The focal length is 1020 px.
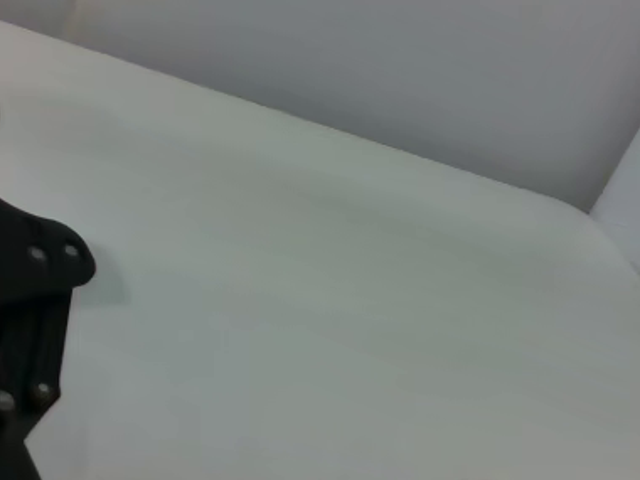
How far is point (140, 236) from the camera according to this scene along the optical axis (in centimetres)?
49.2

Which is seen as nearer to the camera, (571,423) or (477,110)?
(571,423)

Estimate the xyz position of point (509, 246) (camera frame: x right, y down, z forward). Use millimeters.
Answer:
(126, 5, 679)

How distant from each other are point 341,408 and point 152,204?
0.523ft

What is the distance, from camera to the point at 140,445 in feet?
1.20

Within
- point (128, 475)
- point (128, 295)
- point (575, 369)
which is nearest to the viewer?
point (128, 475)

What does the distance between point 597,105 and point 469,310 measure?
23.6 cm

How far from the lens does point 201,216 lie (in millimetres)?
537

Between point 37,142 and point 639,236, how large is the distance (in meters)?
0.39

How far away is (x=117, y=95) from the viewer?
2.044 feet

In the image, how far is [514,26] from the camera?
2.262 feet

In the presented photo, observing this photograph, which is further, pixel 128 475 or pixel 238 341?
pixel 238 341

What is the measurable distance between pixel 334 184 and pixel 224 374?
0.810 feet

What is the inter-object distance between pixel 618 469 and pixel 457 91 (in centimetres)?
31.3

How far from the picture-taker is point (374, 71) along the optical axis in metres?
0.69

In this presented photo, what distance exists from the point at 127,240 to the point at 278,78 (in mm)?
235

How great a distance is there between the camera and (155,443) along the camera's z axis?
369mm

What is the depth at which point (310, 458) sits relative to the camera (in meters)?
0.40

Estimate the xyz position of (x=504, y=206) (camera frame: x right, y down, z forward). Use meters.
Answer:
(0.133, -0.024, 0.741)

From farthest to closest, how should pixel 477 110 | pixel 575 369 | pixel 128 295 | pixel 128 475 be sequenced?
pixel 477 110 → pixel 575 369 → pixel 128 295 → pixel 128 475

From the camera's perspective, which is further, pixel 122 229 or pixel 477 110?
pixel 477 110

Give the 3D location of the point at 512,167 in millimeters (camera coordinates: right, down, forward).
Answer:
(141, -53, 751)

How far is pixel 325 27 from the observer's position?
2.197 feet
